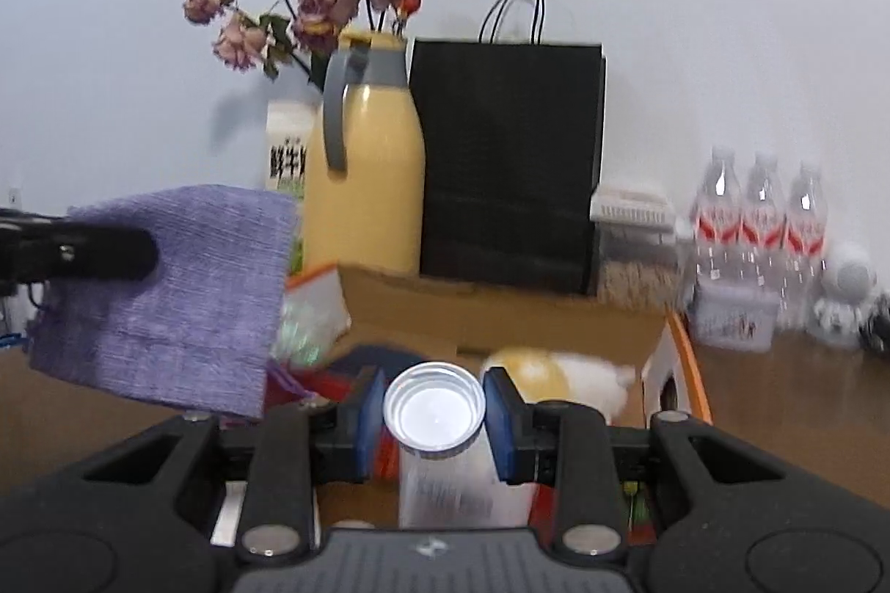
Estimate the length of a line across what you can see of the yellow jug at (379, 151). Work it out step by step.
Actual size: about 12.9 cm
Opposite edges: (308, 147), (424, 154)
Size in pixels = sqrt((424 - 308)^2 + (154 - 147)^2) = 116 px
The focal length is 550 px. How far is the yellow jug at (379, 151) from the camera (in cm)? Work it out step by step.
Distance from the camera = focal length * actual size / size in pixels = 550 * 12.9 / 116 = 61.2 cm
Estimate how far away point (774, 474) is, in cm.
6.6
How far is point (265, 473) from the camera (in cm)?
7.2
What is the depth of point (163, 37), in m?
0.962
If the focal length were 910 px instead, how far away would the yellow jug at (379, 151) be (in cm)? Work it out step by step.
Distance from the camera = focal length * actual size / size in pixels = 910 * 12.9 / 116 = 101.2 cm
